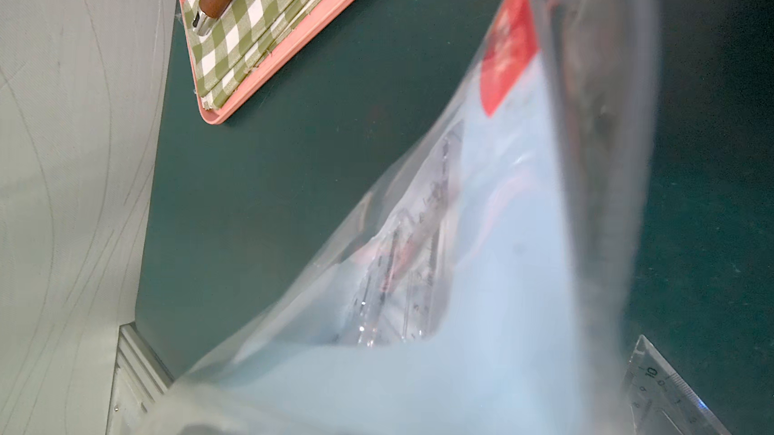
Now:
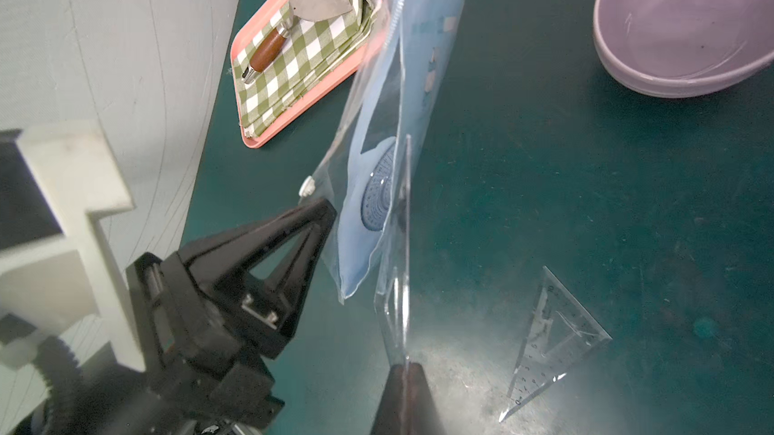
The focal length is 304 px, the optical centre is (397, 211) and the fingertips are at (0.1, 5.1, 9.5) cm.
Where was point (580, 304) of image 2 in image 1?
[706, 405]
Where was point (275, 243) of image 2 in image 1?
out of view
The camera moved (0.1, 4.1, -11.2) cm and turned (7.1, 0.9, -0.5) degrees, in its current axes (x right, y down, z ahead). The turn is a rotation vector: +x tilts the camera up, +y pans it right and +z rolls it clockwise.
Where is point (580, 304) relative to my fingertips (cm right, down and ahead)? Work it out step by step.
Match in image 1: (706, 405)
Lens distortion: small
Without the rotation = (706, 405) rotated by (-7.1, -0.9, 0.5) degrees = (723, 462)
Shift in y = 462 − 304 = 158 px
Pixels from centre = 462 − 211 = 251 px
Depth = (focal length × move down − pixels from centre × move ahead) / shift = (304 × 4.1 − 251 × (-11.2)) / 158 = (1246.4 − (-2811.2)) / 158 = 4057.6 / 158 = 25.7 cm
Right of the camera ≈ 15.4 cm
Down from the camera ≈ 7.3 cm
Offset = (right, down, depth) − fingertips = (15.4, 7.3, 25.7) − (0.1, 5.1, 9.5) = (15.3, 2.2, 16.2) cm
Between the fingers? no
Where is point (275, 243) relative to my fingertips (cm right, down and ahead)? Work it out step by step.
Match in image 1: out of view, so can't triangulate
Depth ≈ 15.7 cm
Right of the camera ≈ -6.4 cm
Down from the camera ≈ 1.5 cm
Offset = (right, down, depth) − fingertips = (-6.4, 1.5, 15.7) − (0.1, 5.1, 9.5) = (-6.5, -3.6, 6.2) cm
Between the fingers? no
